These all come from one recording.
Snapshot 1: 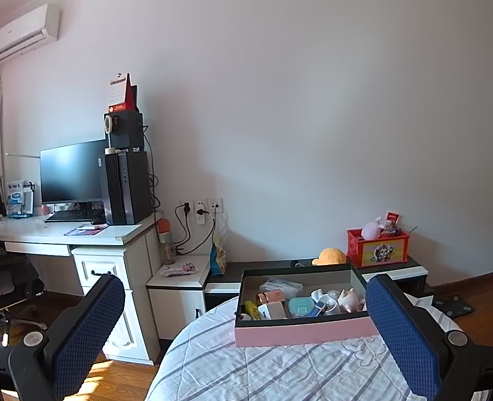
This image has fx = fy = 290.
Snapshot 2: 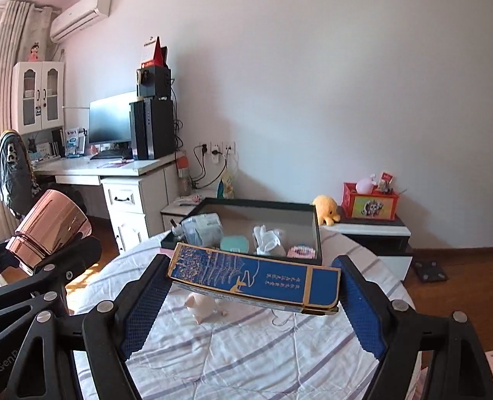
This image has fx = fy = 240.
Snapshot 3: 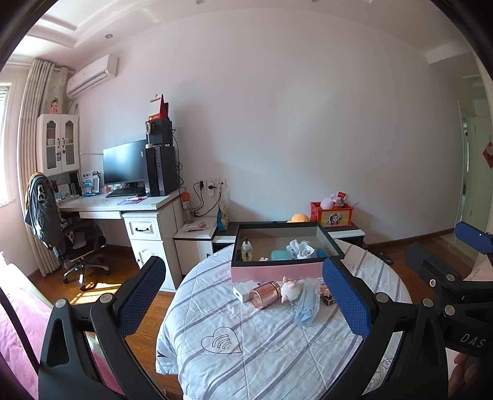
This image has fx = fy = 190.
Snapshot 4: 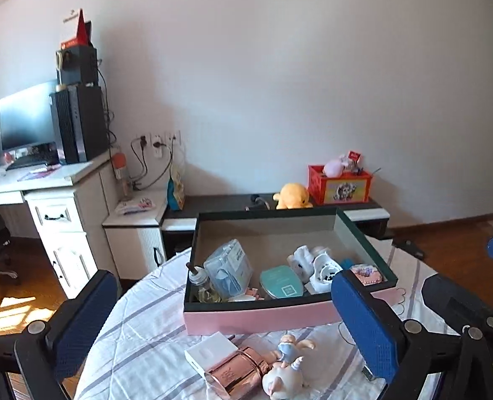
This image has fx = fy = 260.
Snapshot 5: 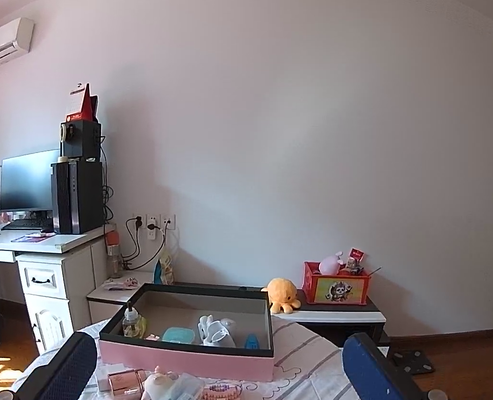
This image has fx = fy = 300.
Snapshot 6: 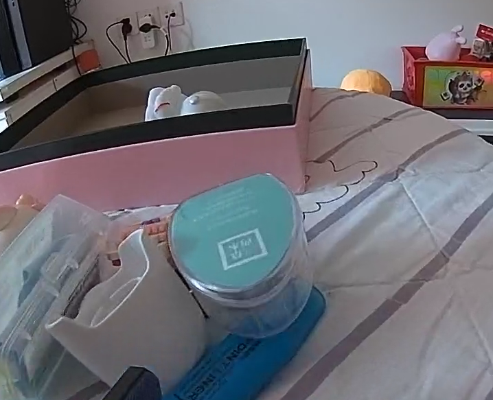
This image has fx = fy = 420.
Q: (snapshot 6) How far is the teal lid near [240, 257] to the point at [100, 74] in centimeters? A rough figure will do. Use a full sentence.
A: A straight line from the teal lid near [240, 257] to the point at [100, 74] would be 43 cm long.
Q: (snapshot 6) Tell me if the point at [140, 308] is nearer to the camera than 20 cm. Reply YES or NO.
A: YES
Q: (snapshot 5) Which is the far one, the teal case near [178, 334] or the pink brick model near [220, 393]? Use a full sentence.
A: Of the teal case near [178, 334] and the pink brick model near [220, 393], the camera is farther from the teal case.
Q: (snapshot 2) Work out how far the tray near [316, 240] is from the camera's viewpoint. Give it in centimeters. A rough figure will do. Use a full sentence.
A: The range from the camera to the tray near [316, 240] is 44 cm.
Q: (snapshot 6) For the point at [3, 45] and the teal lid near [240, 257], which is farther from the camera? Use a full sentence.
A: When the point at [3, 45] and the teal lid near [240, 257] are compared by camera distance, the farther is the point at [3, 45].
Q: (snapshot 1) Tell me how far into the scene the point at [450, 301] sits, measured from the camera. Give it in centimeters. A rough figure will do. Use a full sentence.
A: The distance from the camera to the point at [450, 301] is 157 cm.
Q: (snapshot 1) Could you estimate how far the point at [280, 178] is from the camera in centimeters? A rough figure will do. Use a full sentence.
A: From the lens, the point at [280, 178] is about 166 cm away.
